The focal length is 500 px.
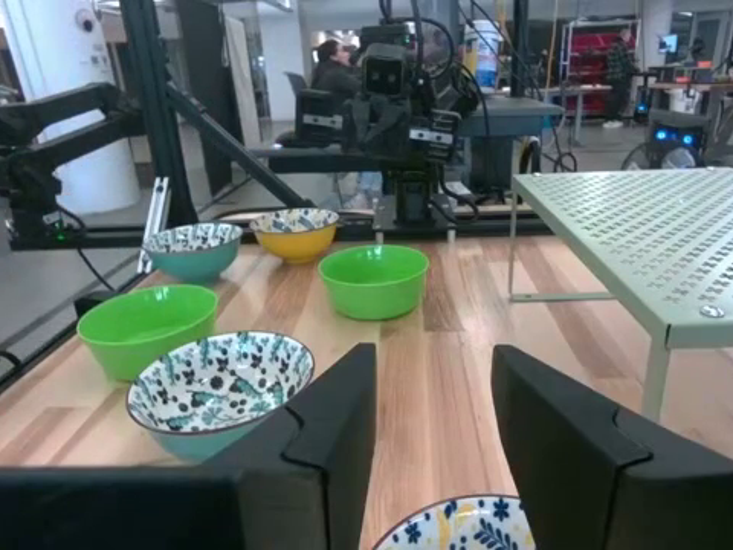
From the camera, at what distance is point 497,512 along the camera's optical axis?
0.236 metres

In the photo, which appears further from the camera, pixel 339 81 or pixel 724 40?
pixel 724 40

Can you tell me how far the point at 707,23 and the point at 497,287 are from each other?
4.387 m

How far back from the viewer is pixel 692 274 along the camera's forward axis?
0.790 feet

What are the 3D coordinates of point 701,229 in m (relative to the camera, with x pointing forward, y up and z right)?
(0.308, 0.029, 0.215)

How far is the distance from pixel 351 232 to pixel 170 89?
0.324 meters

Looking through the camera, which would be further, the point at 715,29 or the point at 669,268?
the point at 715,29

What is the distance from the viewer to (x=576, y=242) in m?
0.302

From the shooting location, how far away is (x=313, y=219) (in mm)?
735

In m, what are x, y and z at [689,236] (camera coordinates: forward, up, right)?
(0.296, 0.024, 0.199)

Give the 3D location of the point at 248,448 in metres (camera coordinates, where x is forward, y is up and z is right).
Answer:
(0.063, -0.022, -0.015)

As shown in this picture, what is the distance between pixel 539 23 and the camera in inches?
153.08

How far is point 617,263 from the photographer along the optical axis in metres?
0.256

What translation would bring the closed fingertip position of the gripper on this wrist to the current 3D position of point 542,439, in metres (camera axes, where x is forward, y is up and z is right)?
(-0.031, -0.006, 0.013)

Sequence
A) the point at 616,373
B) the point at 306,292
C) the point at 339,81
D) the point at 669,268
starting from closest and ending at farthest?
the point at 669,268
the point at 616,373
the point at 306,292
the point at 339,81

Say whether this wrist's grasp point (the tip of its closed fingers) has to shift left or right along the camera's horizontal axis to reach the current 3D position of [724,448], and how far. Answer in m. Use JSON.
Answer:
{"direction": "right", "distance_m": 0.219}

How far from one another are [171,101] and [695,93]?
4.254 meters

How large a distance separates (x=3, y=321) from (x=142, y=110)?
216.5cm

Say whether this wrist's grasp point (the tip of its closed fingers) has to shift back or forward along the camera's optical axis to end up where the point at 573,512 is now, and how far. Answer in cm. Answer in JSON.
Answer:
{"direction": "back", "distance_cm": 4.0}

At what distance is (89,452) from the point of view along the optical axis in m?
0.355

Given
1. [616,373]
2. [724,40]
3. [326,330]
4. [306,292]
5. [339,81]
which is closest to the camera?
[616,373]

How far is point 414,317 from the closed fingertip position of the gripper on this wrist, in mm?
408

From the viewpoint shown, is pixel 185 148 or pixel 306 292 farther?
pixel 185 148

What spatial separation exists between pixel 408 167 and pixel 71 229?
565 millimetres

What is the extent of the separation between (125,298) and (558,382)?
48.7cm

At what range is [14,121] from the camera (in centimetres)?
75.9

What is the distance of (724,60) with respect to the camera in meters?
3.552
